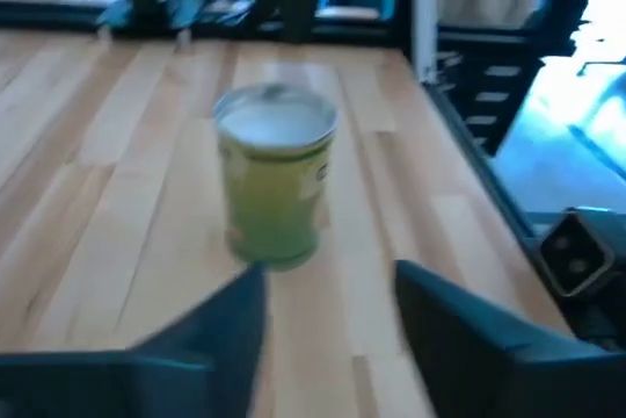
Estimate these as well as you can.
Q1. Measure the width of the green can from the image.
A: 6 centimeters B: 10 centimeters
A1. A

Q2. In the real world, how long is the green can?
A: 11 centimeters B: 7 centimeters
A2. A

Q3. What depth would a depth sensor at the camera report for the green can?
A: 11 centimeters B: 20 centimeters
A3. B

